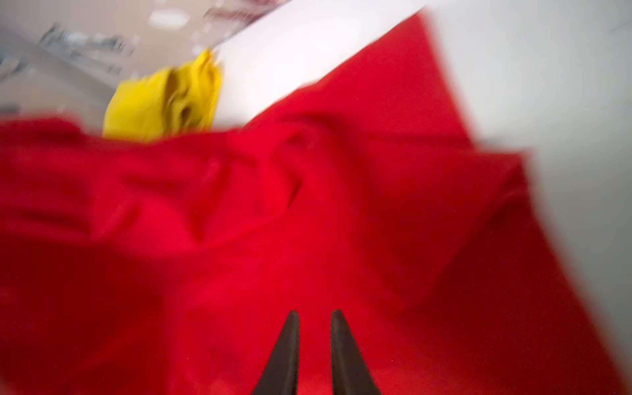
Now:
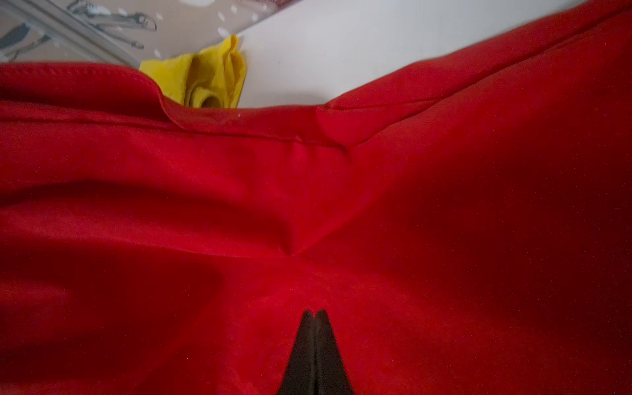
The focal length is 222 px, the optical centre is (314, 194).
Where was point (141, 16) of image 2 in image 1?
[118, 41]
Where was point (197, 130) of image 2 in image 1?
moved
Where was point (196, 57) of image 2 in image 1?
[172, 74]
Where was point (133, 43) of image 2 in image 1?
[111, 66]
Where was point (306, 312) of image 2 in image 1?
on the gripper
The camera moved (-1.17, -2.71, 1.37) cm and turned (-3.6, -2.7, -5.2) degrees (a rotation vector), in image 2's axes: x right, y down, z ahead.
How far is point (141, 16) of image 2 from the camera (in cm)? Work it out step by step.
In image 1: (118, 41)
Lens distortion: small, but non-square pixels can throw off triangulation
Estimated depth ≈ 39.6 cm
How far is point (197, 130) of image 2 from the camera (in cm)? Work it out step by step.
In image 1: it moved, so can't triangulate
Estimated depth ≈ 15.0 cm
